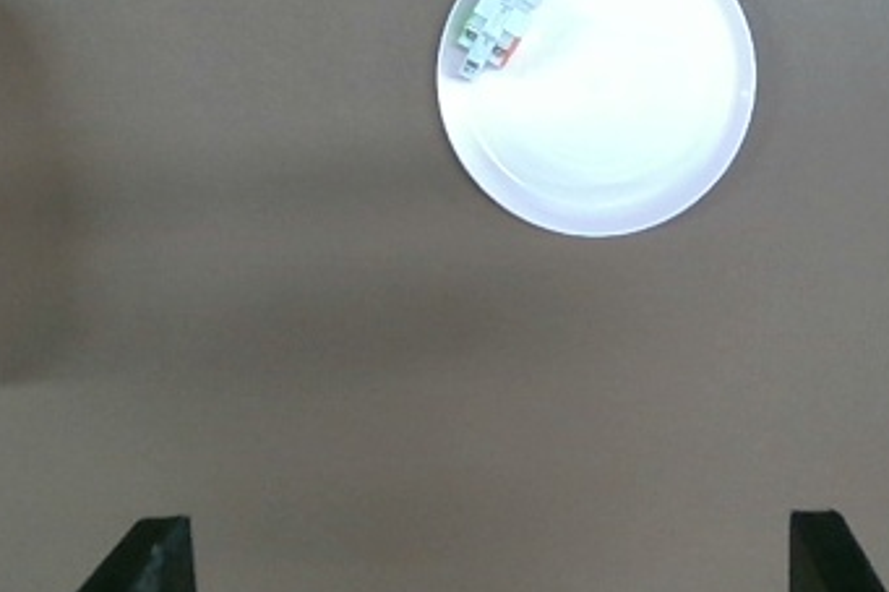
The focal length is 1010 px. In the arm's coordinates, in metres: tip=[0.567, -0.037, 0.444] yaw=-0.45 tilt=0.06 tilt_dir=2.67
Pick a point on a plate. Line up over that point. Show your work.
Plate: at (613, 121)
Where the gripper would land: (576, 179)
Offset right in the picture: about 0.023 m
Offset up in the picture: about 0.035 m
Picture right, in the arm's axes = (cos(yaw), sin(yaw)) = (cos(-0.45), sin(-0.45)) = (0.900, -0.435)
Picture up, in the arm's axes = (-sin(yaw), cos(yaw)) = (0.435, 0.900)
Move = offset right * picture right + offset up * picture up = 0.023 * (0.900, -0.435) + 0.035 * (0.435, 0.900) = (0.036, 0.021) m
Goal = tip + move = (0.567, -0.037) + (0.036, 0.021) = (0.603, -0.016) m
Distance to move = sqrt(0.036^2 + 0.021^2) = 0.042 m
Lined up before moving (within 0.02 m)? 0.042 >= 0.02, so no
